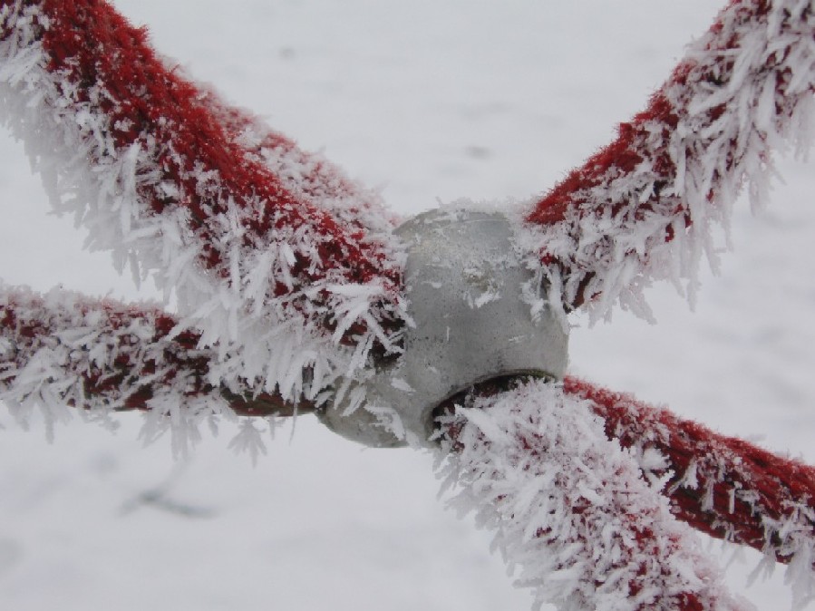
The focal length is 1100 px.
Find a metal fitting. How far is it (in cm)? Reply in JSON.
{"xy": [458, 325], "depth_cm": 24.0}
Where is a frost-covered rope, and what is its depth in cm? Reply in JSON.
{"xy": [573, 506], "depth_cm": 22.1}
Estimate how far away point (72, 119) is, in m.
0.228
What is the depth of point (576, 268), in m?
0.241
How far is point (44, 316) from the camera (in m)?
0.267
